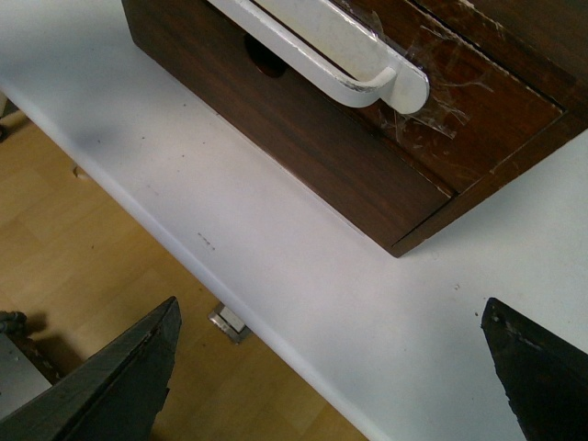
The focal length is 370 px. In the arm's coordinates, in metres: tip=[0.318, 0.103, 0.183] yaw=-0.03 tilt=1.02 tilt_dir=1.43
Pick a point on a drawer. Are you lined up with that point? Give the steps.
Drawer: at (478, 119)
Where the gripper would land if it went straight down: (225, 406)
Offset right in the image ≈ 0.094 m
Offset up in the image ≈ 0.112 m
Image right, in the arm's axes = (cos(yaw), sin(yaw)) = (cos(-0.03), sin(-0.03)) = (1.000, -0.030)
Image up, in the arm's axes = (-sin(yaw), cos(yaw)) = (0.030, 1.000)
Move = offset right × image right + offset up × image up = 0.094 × (1.000, -0.030) + 0.112 × (0.030, 1.000) = (0.097, 0.109) m
Target = tip + move = (0.318, 0.103) + (0.097, 0.109) = (0.415, 0.212) m
Length of the move = √(0.097² + 0.109²) = 0.146 m
Lined up (within 0.02 m)? 0.146 ≥ 0.02, so no
